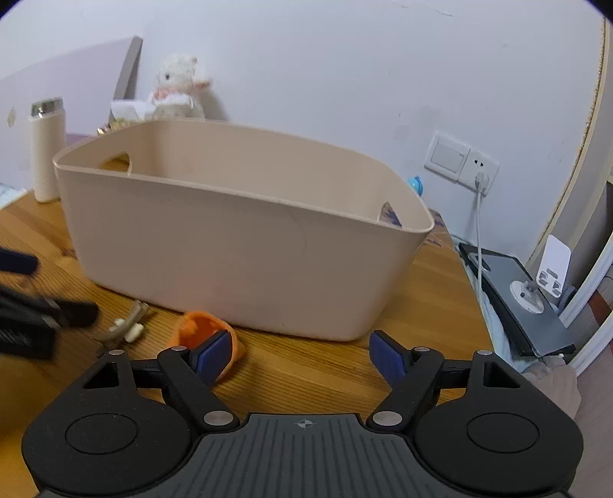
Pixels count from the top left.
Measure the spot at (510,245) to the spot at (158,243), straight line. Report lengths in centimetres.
76.1 centimetres
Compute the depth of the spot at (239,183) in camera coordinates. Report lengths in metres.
0.330 metres
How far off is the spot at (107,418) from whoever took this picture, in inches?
1.9 inches
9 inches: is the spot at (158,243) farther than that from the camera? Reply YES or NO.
NO
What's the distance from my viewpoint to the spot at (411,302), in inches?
11.3 inches
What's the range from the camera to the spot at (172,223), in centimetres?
14.9 centimetres
